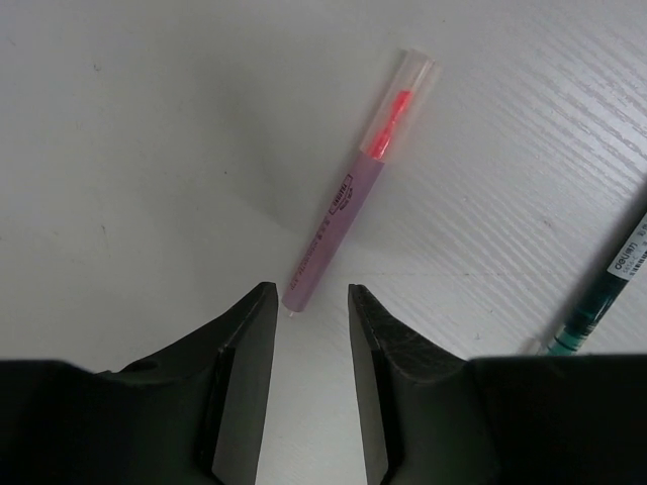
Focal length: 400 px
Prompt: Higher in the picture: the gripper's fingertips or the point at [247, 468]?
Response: The gripper's fingertips.

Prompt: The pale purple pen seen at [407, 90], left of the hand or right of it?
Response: Right.

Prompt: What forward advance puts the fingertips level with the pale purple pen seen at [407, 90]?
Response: 56 mm.

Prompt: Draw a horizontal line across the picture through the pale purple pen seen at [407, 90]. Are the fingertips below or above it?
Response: Below.

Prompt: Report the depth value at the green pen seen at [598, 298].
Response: 147 mm.

